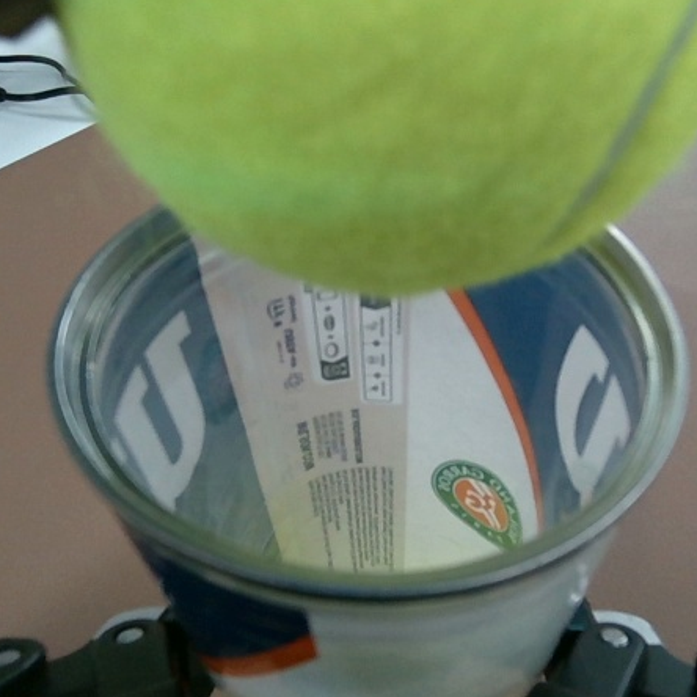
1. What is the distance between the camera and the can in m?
0.206
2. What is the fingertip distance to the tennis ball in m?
0.129
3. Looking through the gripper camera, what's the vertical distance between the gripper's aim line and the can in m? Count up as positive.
+0.014
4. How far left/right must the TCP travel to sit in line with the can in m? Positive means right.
-0.009
